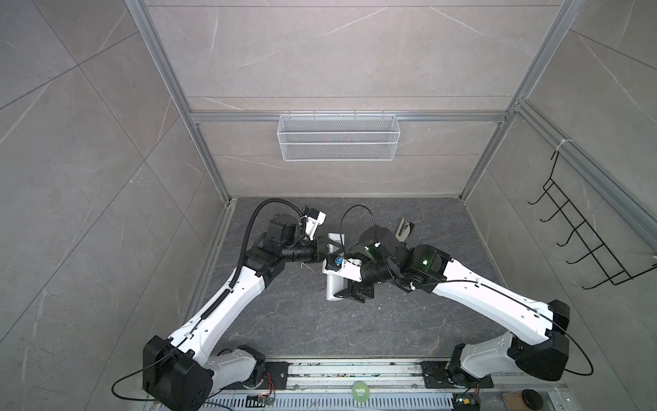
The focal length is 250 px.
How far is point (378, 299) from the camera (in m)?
0.906
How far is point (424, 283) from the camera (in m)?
0.465
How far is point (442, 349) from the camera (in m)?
0.806
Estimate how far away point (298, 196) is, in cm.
123.9
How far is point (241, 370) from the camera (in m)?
0.598
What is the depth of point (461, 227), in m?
1.122
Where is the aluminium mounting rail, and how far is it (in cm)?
(324, 377), 76.0 cm
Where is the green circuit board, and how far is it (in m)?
(460, 402), 0.723 m
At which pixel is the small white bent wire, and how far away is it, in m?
(301, 266), 0.988 m
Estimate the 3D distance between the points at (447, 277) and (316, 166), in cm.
81.2
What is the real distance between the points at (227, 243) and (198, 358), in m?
0.714
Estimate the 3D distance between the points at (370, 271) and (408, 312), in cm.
41.7
